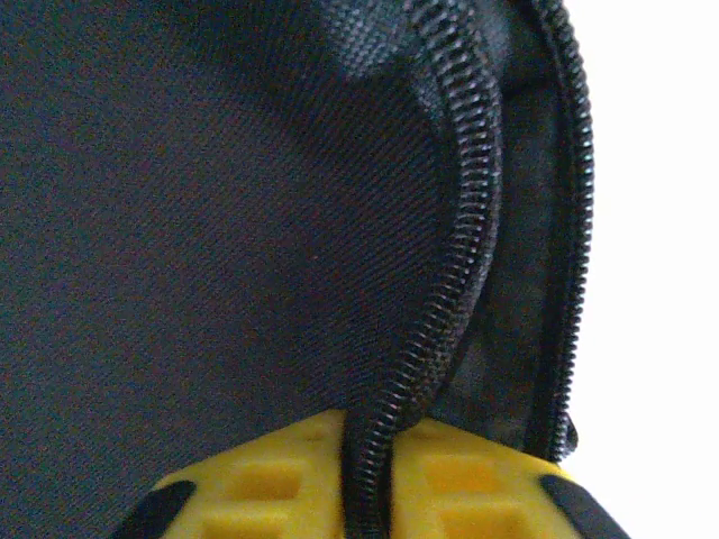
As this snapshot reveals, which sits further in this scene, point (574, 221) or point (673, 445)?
point (673, 445)

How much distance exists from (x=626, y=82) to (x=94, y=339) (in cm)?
15.3

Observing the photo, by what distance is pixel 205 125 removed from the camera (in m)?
0.101

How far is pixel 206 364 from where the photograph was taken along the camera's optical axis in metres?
0.115

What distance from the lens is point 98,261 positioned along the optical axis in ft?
0.369

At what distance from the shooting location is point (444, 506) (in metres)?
0.058

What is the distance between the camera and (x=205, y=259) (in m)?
0.108

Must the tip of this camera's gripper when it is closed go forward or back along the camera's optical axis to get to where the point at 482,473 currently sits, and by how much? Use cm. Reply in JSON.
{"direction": "back", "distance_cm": 2.3}

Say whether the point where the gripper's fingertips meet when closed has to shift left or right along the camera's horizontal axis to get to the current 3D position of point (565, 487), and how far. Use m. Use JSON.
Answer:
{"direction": "right", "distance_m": 0.027}

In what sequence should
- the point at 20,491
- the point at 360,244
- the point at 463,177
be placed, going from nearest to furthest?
1. the point at 463,177
2. the point at 360,244
3. the point at 20,491

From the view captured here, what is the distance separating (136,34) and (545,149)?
0.091 metres

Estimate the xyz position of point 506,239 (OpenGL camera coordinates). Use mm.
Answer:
(27, 5, -83)

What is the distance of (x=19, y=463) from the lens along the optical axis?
0.126 m

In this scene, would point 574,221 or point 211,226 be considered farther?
point 211,226

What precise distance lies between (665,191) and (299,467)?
4.55 inches

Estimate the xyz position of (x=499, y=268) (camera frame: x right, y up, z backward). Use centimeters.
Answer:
(2.7, 0.0, -8.5)

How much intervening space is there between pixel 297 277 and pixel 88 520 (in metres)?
0.100

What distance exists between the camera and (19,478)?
0.417 feet

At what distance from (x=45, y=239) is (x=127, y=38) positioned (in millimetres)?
55

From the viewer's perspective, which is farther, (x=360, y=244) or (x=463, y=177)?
(x=360, y=244)

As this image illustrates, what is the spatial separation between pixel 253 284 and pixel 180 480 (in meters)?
0.051

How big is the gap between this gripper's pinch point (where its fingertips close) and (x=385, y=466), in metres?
0.018

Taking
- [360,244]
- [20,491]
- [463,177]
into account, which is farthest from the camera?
[20,491]

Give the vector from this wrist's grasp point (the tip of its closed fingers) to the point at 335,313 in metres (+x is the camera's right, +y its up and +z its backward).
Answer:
(-0.007, 0.025, -0.005)

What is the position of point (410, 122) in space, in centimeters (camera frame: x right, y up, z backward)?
(0.9, 2.6, -7.8)

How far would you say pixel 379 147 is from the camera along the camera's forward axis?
3.32 inches

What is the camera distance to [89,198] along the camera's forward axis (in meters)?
0.109
